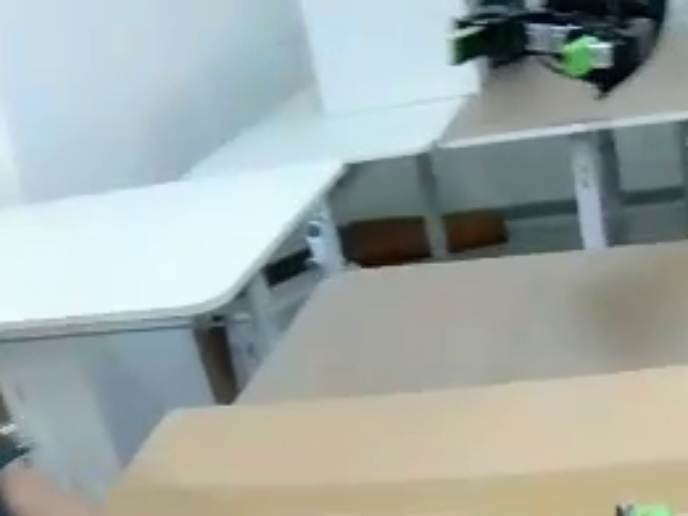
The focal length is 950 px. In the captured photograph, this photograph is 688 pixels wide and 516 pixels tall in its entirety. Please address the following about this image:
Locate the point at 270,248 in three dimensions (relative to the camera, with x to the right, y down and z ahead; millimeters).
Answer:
(-100, -13, 1289)

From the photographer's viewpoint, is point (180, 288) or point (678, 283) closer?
point (678, 283)

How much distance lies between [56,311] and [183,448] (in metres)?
0.704

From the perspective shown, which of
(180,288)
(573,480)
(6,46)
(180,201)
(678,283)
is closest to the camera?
(573,480)

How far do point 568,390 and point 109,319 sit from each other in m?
0.766

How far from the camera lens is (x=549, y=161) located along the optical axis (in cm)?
340.5

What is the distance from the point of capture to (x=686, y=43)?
2208 mm

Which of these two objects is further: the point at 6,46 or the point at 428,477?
the point at 6,46

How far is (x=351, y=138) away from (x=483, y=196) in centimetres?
145.6

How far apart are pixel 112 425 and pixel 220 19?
1520mm

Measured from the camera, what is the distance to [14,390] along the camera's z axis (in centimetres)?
229.5

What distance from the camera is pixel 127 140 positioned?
2.580 metres

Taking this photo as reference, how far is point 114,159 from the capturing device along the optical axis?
99.33 inches

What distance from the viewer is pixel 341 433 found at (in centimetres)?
56.6

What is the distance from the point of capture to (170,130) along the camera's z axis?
2794 millimetres

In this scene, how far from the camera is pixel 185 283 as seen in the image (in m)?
1.218

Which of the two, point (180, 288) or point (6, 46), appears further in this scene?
point (6, 46)

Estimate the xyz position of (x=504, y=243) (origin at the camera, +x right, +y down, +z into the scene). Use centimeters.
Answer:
(59.6, -5.5, 348.7)

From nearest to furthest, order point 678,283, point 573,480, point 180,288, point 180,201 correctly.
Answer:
point 573,480, point 678,283, point 180,288, point 180,201

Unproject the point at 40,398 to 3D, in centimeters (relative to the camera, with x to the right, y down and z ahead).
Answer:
(-74.8, 34.8, 225.5)

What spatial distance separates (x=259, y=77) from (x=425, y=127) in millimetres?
1422

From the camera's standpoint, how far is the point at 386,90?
2.379 metres

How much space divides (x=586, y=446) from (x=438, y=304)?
47.9 centimetres
